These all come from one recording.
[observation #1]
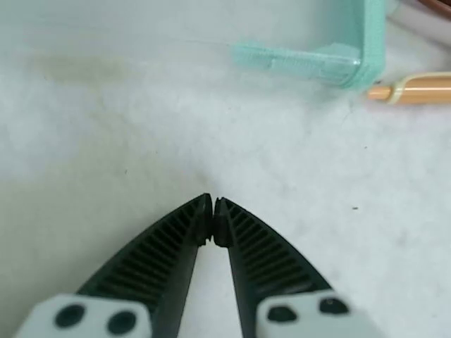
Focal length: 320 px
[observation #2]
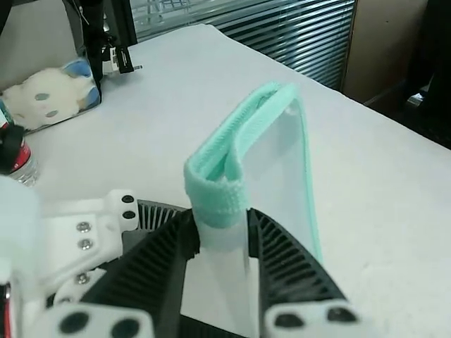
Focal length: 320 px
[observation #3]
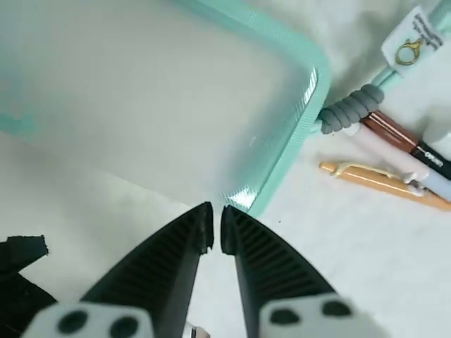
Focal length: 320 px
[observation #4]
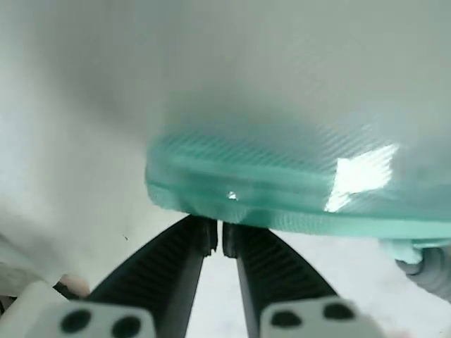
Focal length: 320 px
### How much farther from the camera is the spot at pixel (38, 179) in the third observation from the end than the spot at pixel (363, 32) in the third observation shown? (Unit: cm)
18.6

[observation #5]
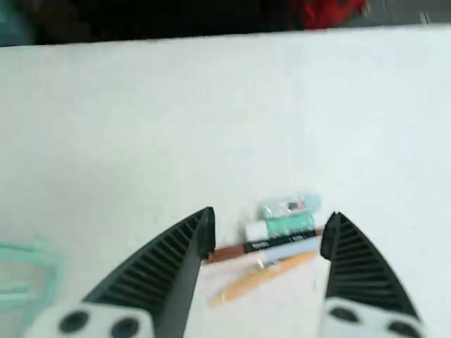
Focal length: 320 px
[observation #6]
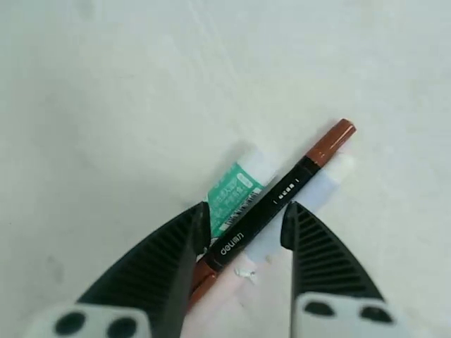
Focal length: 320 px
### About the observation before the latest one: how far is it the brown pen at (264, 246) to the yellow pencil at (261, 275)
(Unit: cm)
3.0

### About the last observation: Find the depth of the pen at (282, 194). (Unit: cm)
16.3

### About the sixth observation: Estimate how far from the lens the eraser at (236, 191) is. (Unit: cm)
16.5

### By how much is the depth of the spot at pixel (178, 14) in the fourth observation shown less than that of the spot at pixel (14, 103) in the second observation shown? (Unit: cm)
28.0

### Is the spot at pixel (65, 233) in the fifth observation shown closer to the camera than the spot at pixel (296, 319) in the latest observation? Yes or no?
no

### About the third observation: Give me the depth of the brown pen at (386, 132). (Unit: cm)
20.9

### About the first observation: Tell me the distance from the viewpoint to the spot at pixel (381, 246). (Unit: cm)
18.6

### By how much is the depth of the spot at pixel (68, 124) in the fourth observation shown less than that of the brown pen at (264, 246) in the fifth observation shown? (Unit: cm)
20.4

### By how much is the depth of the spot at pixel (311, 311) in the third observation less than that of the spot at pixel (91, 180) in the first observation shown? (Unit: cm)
10.0

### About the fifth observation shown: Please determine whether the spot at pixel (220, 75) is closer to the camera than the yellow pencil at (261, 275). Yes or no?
no

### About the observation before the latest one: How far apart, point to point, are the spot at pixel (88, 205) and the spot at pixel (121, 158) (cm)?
6.4

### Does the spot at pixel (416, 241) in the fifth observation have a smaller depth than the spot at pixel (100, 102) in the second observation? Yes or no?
yes

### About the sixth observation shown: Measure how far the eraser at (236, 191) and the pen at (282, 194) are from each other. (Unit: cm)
2.3

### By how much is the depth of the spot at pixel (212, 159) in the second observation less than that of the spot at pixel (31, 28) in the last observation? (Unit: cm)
5.6

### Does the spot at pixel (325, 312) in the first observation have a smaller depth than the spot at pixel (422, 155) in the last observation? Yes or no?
yes

